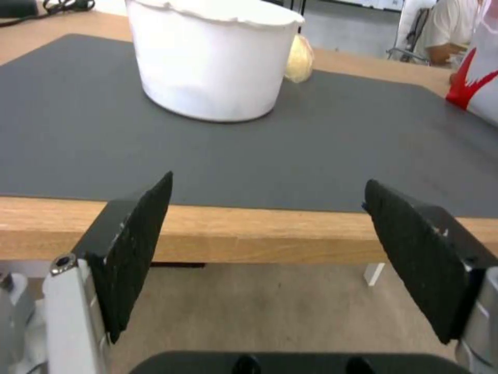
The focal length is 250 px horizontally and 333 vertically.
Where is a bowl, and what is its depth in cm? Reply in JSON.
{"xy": [212, 56], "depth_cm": 26.3}
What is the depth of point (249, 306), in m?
1.071
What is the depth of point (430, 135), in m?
0.393
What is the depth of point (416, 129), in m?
0.401
